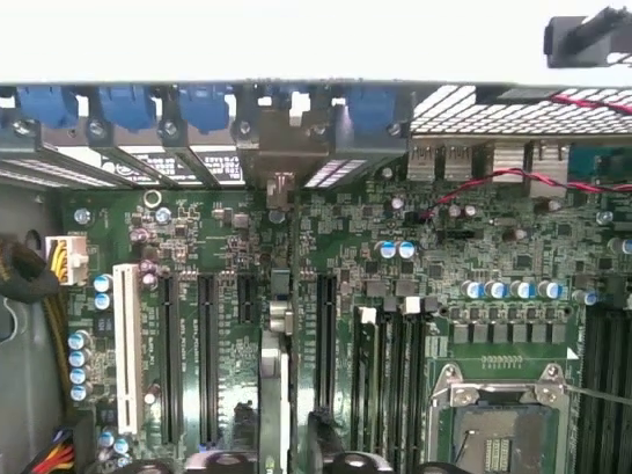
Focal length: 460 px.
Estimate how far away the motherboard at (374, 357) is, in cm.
24.3
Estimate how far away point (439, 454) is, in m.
0.246
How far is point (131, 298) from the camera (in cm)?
22.5
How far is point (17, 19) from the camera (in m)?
0.082
